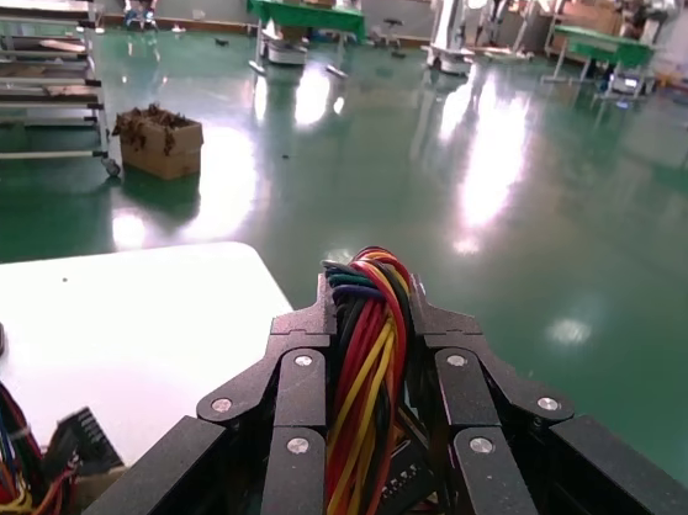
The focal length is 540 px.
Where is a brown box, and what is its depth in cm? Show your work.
Location: (159, 147)
Edges: (117, 129), (200, 157)
Size in the image = sqrt((200 - 117)^2 + (157 - 129)^2) = 88 px
Actual size ≈ 47.1 cm
Depth = focal length * actual size / size in the image = 540 * 47.1 / 88 = 289.0 cm
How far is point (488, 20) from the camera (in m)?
7.326
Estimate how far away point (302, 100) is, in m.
4.820
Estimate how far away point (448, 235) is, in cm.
301.5
